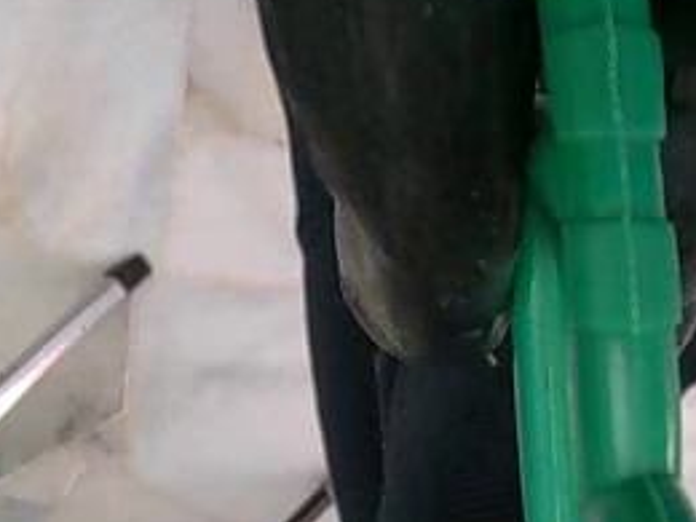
Prompt: Can you tell if the green bar at pixel column 592, row 105 is closer to the camera than point column 97, row 116?
[a] Yes
[b] No
Response: [a]

Prompt: How far back from the lens is point column 491, row 140?
[a] 6.5 centimetres
[b] 4.3 centimetres
[c] 9.9 centimetres
Response: [a]

Prompt: Along the viewing direction, how far away is point column 231, row 108?
[a] 143.6 centimetres
[b] 344.4 centimetres
[c] 92.8 centimetres
[d] 222.4 centimetres
Response: [c]

Prompt: In terms of distance from the camera, does point column 119, row 244 exceed point column 41, row 512?
[a] Yes
[b] No
Response: [b]

Prompt: Looking at this photo, what's the depth of point column 41, row 164?
[a] 680.0 centimetres
[b] 186.1 centimetres
[c] 97.4 centimetres
[d] 355.8 centimetres
Response: [c]

Prompt: Work out how far point column 156, row 341 is from the camera's viewpoint.
[a] 371.1 centimetres
[b] 696.5 centimetres
[c] 197.7 centimetres
[d] 105.4 centimetres
Response: [d]

